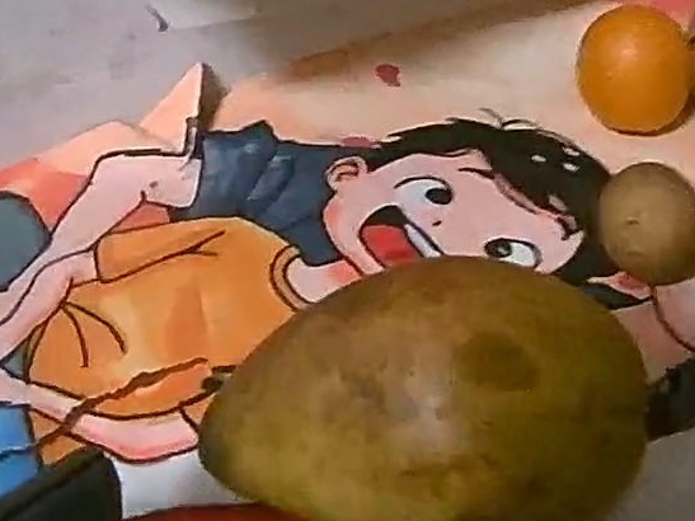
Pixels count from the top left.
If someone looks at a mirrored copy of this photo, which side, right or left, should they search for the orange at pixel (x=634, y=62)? Left.
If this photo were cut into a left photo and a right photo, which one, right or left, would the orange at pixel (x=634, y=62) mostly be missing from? Left.
